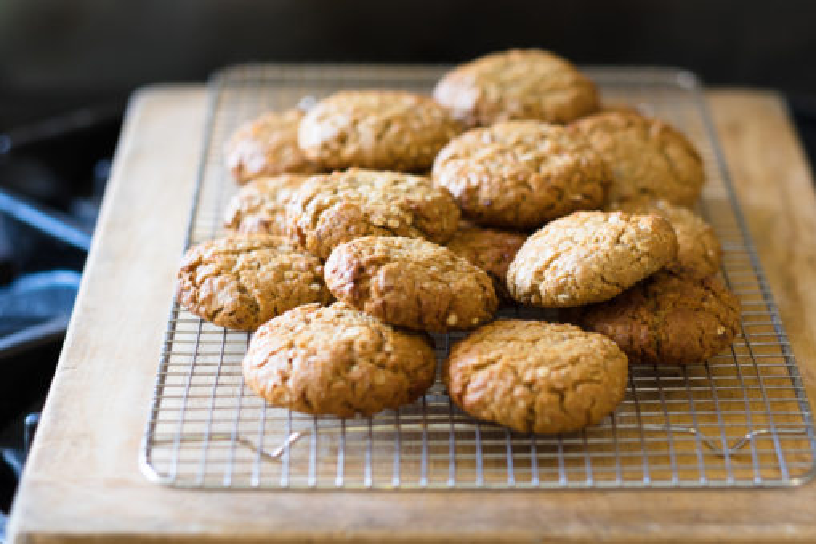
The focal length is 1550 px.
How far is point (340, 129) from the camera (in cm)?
71.7
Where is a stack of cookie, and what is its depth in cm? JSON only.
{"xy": [462, 247], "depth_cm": 67.0}
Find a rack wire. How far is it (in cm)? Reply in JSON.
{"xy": [443, 440], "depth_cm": 60.5}
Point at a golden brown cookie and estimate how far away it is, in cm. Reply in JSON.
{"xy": [337, 361], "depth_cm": 59.4}
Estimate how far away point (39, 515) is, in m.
0.566
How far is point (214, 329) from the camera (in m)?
0.658
